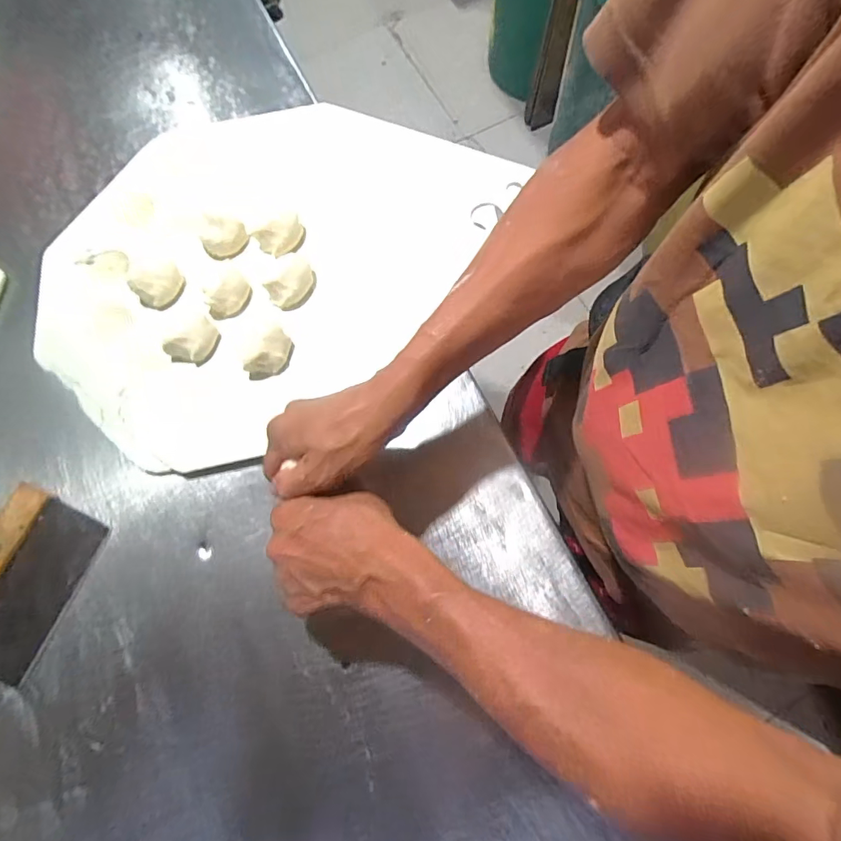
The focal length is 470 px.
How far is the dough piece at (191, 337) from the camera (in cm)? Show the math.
Edges: (162, 340), (219, 340)
Actual span: about 5.5 cm
Span in the image = 219 - 162 = 57 px
Depth = focal length * actual span / span in the image = 470 * 5.5 / 57 = 45.4 cm
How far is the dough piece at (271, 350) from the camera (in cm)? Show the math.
Edges: (272, 326), (272, 377)
Actual span: about 4.8 cm
Span in the image = 377 - 326 = 51 px
Depth = focal length * actual span / span in the image = 470 * 4.8 / 51 = 44.2 cm
